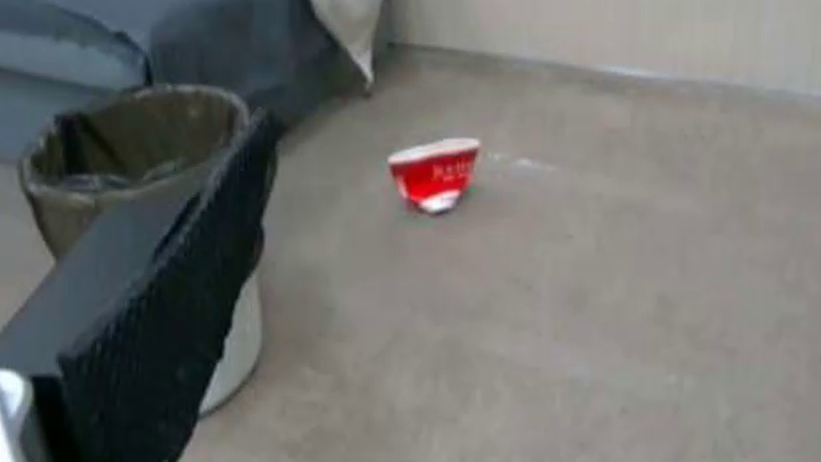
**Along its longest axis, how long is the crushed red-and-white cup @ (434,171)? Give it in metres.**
~0.131m

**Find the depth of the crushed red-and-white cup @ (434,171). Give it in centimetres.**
~113.7cm

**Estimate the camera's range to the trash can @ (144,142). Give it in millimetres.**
~872mm

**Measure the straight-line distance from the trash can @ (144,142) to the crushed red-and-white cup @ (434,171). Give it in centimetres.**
~44.7cm

